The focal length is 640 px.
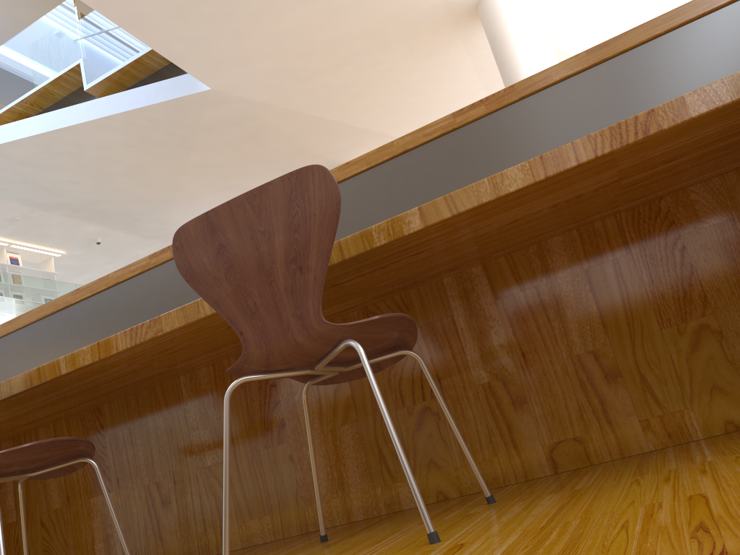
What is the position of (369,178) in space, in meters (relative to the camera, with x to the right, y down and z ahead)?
(0.00, -0.30, 1.95)

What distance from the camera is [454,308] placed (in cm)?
172

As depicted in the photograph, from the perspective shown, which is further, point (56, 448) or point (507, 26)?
point (507, 26)

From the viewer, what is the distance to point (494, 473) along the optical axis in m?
1.62

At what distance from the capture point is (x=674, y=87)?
1.62m

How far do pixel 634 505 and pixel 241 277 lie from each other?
30.3 inches

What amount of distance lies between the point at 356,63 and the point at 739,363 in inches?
188

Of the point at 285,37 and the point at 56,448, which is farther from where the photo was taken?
the point at 285,37

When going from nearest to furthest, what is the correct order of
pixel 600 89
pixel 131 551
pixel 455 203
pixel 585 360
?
pixel 455 203
pixel 585 360
pixel 600 89
pixel 131 551

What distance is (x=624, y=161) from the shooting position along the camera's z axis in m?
1.24

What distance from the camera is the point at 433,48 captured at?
559 cm

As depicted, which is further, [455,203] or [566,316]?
[566,316]

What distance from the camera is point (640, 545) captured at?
620 mm

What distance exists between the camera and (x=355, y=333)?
3.88 ft

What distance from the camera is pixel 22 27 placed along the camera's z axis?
8864 millimetres

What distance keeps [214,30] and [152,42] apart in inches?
18.9

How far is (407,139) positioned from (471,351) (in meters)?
0.66

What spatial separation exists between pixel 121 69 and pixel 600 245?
5.84 meters

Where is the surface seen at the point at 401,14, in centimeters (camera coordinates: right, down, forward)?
(25, -207, 503)

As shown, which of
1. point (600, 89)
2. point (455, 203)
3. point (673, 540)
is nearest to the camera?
point (673, 540)

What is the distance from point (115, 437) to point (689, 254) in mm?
1832

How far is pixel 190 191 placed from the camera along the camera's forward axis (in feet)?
28.3

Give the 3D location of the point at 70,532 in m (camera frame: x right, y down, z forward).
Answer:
(-1.02, 0.87, 2.18)
